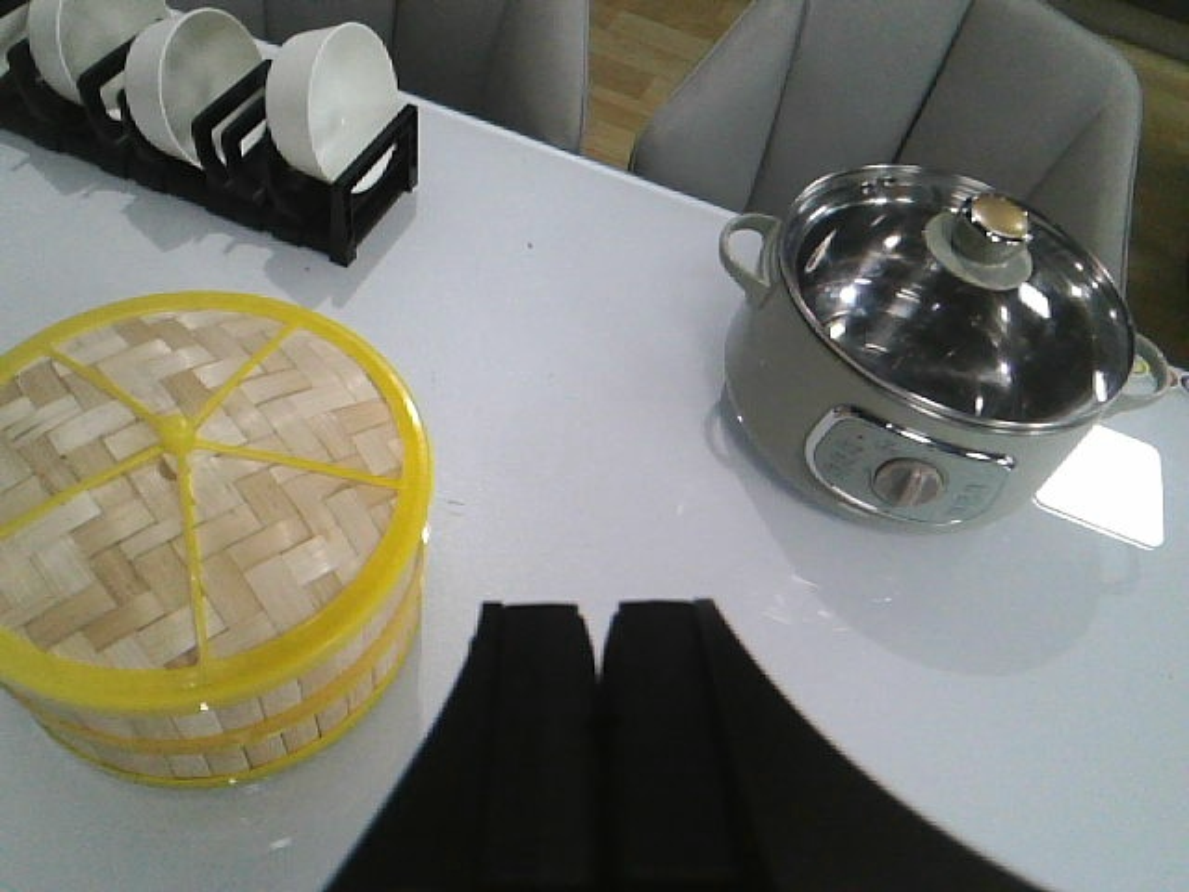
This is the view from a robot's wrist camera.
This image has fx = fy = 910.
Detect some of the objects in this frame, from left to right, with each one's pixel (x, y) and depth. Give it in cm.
white bowl: [175, 67]; 69.0 cm
yellow bamboo steamer: [214, 506]; 40.1 cm
black dish rack: [242, 177]; 71.7 cm
white bowl: [329, 91]; 69.7 cm
gray chair: [519, 65]; 88.0 cm
silver electric cooking pot: [1011, 322]; 60.8 cm
gray chair: [1017, 97]; 86.7 cm

